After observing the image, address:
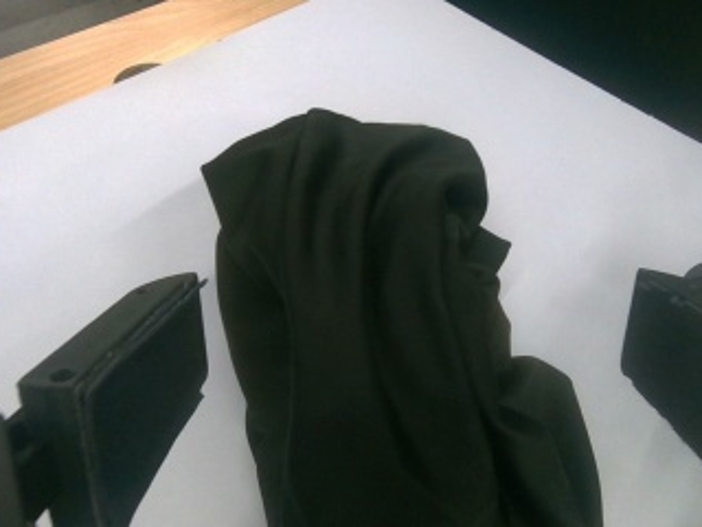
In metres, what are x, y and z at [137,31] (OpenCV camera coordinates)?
(-0.168, -0.182, 0.377)

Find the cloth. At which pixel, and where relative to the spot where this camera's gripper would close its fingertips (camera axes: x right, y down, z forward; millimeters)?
[382,330], offset (-4, 10, 15)

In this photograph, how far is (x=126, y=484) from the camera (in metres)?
0.07

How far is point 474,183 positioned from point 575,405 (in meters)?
0.10

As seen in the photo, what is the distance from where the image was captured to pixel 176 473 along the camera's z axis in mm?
189

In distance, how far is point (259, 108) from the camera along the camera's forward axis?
1.030ft

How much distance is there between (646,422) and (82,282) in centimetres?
27.9

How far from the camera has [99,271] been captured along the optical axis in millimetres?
234

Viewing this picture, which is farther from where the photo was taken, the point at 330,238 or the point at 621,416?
the point at 621,416

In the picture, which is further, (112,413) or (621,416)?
(621,416)

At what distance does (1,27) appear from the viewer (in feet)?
4.21

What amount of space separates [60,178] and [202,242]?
0.293 feet

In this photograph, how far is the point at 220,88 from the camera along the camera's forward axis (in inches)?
12.59

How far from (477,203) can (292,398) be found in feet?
0.34

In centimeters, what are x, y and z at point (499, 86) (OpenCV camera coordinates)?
(11.4, -13.6, 36.2)

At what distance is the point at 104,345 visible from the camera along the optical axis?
0.223 feet

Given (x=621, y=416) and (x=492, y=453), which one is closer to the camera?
(x=492, y=453)

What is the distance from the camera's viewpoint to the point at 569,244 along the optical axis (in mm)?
281
